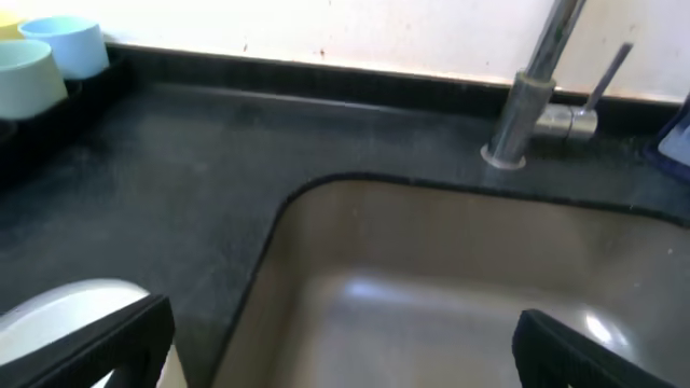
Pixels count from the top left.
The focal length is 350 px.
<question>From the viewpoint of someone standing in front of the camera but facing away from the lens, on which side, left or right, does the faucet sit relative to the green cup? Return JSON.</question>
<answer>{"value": "right"}</answer>
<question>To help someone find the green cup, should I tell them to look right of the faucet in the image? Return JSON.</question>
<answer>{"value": "no"}</answer>
